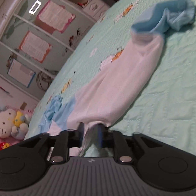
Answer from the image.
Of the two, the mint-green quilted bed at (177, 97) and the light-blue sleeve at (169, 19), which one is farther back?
For the mint-green quilted bed at (177, 97) versus the light-blue sleeve at (169, 19), the deeper object is the light-blue sleeve.

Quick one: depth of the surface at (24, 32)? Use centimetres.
The depth of the surface at (24, 32) is 159.0 cm.

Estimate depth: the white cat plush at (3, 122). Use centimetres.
Along the camera's viewing axis, the white cat plush at (3, 122) is 106.3 cm out.

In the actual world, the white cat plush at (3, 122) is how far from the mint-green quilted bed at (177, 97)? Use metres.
Straight-line distance, the white cat plush at (3, 122) to the mint-green quilted bed at (177, 97): 1.594 m.

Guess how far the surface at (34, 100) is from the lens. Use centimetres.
From where the picture was taken, the surface at (34, 100) is about 228.7 cm away.

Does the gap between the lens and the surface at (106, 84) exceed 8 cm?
Yes

